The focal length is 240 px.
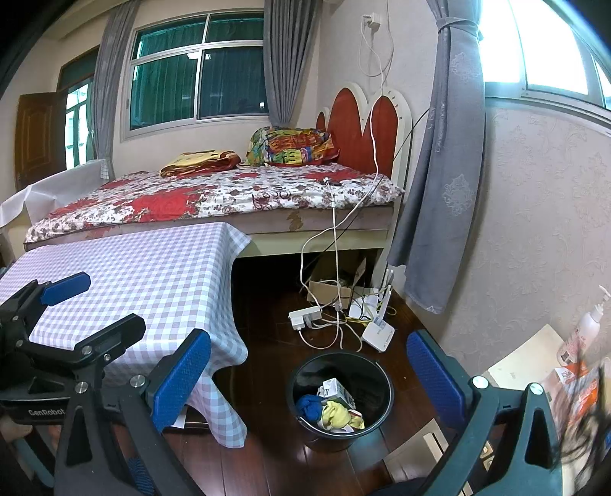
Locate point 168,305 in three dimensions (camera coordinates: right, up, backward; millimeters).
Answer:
(-261, -78, -379)

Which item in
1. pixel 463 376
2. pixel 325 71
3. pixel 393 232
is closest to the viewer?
pixel 463 376

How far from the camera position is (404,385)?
2.293 feet

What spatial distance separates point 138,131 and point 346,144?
2.09 meters

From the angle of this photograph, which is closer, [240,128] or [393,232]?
[393,232]

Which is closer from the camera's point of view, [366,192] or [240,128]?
[366,192]

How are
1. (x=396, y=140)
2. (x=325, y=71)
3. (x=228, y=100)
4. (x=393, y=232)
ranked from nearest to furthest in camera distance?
(x=396, y=140), (x=393, y=232), (x=325, y=71), (x=228, y=100)

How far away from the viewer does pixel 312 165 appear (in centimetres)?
145.4

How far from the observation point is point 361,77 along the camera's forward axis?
1.07m

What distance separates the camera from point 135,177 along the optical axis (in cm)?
135.4

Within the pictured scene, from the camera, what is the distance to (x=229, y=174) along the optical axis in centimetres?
113.4

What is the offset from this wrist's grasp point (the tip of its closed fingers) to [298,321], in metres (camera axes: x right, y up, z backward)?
(-0.041, -0.195, -0.779)

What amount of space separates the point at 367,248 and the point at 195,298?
79.2 centimetres

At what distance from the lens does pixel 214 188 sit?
0.82 meters

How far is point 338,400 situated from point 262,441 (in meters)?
0.26

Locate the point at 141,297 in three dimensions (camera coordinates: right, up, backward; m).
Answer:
(-0.341, -0.071, -0.390)

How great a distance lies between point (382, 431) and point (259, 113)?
2.57 meters

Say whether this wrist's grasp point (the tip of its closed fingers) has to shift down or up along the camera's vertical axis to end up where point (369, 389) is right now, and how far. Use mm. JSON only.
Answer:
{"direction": "down", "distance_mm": 300}

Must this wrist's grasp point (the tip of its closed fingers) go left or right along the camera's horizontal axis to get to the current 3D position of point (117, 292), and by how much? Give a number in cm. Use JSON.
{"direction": "left", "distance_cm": 42.9}

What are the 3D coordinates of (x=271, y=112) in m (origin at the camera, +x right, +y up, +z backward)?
(-0.349, 1.445, -1.897)

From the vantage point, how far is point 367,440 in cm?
53.1

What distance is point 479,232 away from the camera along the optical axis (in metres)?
0.56

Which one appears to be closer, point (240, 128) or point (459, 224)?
point (459, 224)

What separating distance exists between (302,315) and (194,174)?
3.262 feet

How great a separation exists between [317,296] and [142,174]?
175.9 centimetres

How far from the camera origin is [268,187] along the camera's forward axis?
0.87 m

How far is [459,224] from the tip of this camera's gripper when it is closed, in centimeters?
53.0
